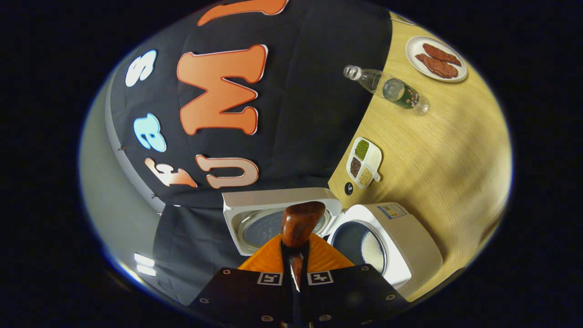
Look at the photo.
(1) I need to know which is nearer the camera, the surface at [266, 226] or the surface at [327, 216].
Solution: surface at [266, 226]
(2) Which object, the surface at [277, 117] or the surface at [178, 213], has more distance to the camera?
Solution: surface at [178, 213]
(3) How far does the camera sit from the surface at [319, 140], in mm?
Solution: 594
(4) How far does the camera sit from the surface at [361, 81], in mm?
Solution: 194
